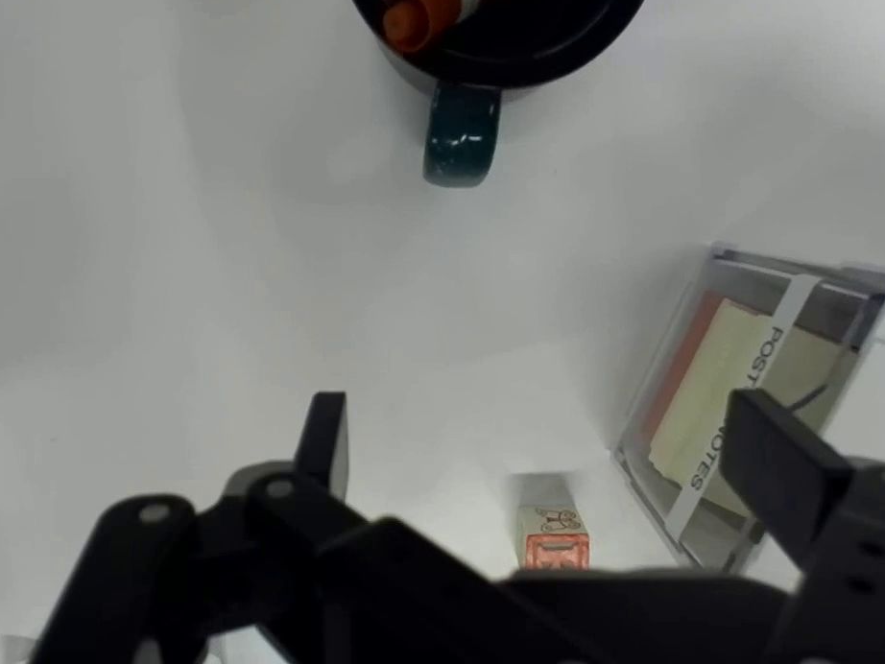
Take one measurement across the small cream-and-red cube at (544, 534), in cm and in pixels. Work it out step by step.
Physical size ≈ 3.3 cm
Endpoints: (517, 534), (588, 534)
Size in pixels = 588 - 517 = 71 px
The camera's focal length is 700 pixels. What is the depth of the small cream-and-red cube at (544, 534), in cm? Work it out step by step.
Depth = focal length * physical size / size in pixels = 700 * 3.3 / 71 = 32.5 cm
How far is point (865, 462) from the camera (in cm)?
12.5
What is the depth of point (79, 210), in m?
0.333
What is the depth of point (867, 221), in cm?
32.8
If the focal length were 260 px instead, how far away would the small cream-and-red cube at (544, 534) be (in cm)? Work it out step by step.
Depth = focal length * physical size / size in pixels = 260 * 3.3 / 71 = 12.1 cm
